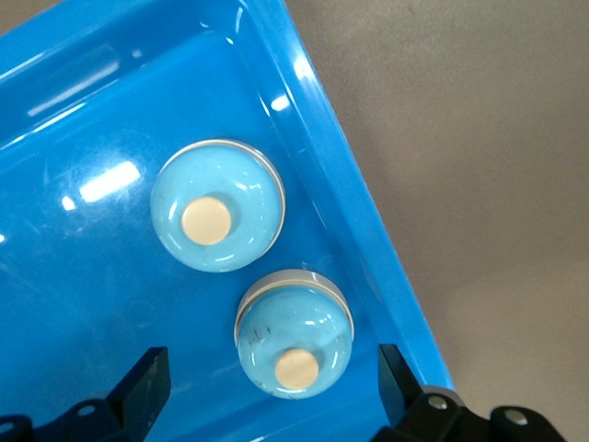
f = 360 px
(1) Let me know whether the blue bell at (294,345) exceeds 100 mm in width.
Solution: no
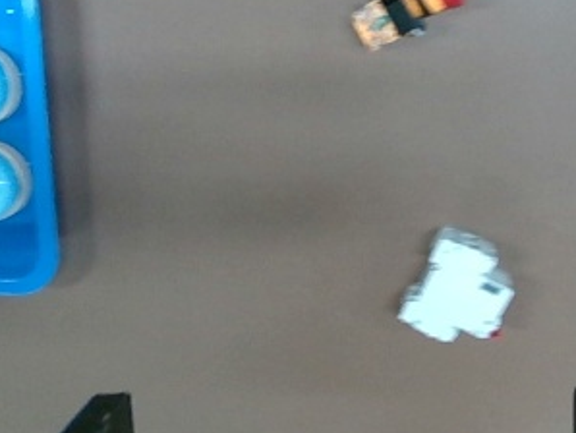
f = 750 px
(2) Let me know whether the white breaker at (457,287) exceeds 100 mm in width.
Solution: no
